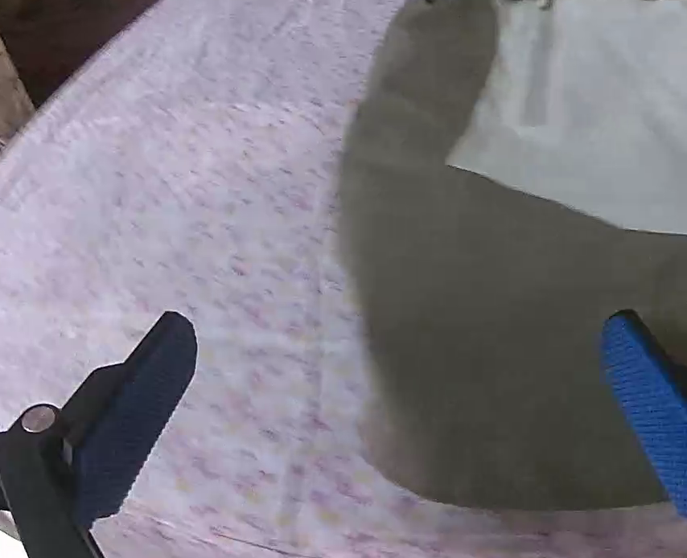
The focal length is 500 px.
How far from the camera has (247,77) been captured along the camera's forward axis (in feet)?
1.106

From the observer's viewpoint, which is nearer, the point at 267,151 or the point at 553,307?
the point at 553,307

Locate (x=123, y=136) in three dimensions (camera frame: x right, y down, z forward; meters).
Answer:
(-0.157, -0.093, 0.316)

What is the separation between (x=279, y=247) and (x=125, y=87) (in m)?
0.245

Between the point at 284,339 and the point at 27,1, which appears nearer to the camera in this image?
the point at 284,339

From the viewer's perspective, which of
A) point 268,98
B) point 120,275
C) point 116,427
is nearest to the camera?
point 116,427

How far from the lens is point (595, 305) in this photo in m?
0.164

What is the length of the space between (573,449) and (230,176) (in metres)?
0.217

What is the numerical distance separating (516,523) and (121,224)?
0.238m

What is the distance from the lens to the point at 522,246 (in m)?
0.187

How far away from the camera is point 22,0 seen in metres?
1.515

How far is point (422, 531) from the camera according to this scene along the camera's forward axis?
14.8 cm

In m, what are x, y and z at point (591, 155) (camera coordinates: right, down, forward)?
(0.119, -0.056, 0.212)

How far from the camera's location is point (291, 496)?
162 mm

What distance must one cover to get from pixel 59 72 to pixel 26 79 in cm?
22.5

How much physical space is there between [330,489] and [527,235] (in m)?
0.123

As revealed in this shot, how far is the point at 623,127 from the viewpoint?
8.65 inches

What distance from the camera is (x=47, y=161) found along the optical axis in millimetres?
314

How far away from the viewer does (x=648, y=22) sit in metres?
0.281

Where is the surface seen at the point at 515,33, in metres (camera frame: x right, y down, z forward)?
(0.116, -0.164, 0.292)

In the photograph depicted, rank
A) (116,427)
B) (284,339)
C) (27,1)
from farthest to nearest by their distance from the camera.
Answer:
1. (27,1)
2. (284,339)
3. (116,427)

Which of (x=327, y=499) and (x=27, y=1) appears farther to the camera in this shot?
(x=27, y=1)

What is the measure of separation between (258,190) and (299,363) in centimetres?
10.7
